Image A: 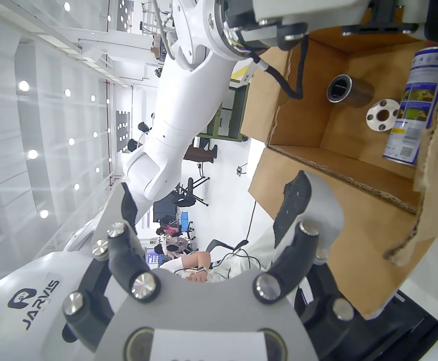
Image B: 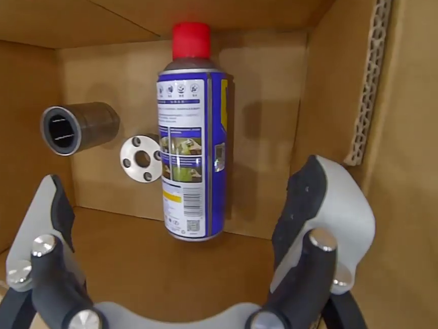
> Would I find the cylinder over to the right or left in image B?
Left.
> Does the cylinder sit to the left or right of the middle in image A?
Right.
